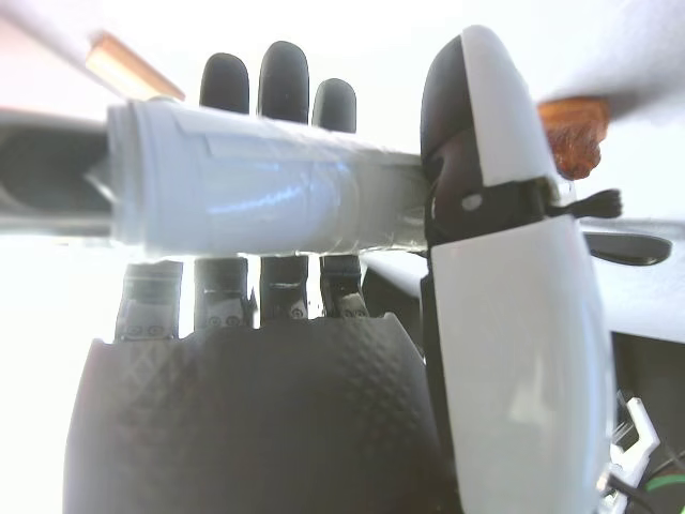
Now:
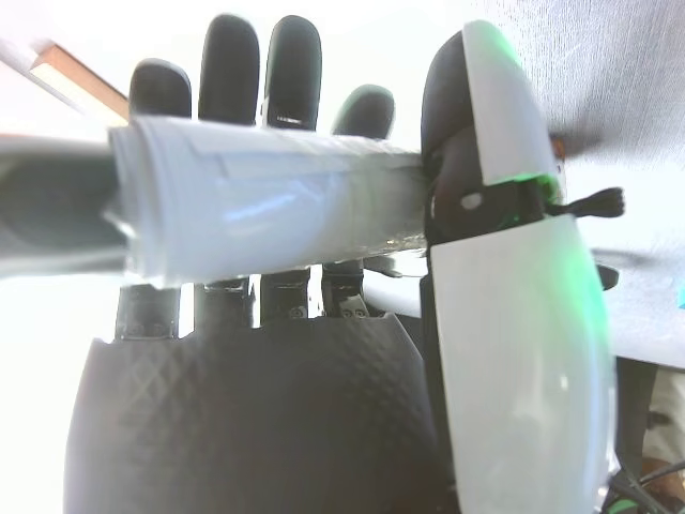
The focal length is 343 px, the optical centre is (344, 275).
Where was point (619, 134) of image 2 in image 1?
[675, 90]
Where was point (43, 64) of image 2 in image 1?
[96, 57]
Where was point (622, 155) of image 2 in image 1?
[678, 113]
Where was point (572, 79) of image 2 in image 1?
[624, 32]
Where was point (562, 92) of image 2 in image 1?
[614, 47]
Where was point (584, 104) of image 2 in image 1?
[638, 58]
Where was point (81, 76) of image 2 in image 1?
[132, 65]
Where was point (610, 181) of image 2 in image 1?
[664, 142]
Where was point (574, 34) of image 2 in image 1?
out of view
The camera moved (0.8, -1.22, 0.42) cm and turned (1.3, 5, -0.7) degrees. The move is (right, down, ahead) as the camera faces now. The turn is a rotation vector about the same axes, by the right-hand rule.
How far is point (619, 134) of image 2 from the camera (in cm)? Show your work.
In image 1: (675, 90)
Lens distortion: too large to triangulate
Depth ≈ 14.6 cm
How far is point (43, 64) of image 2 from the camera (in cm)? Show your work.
In image 1: (96, 57)
Lens distortion: too large to triangulate
Depth ≈ 20.4 cm
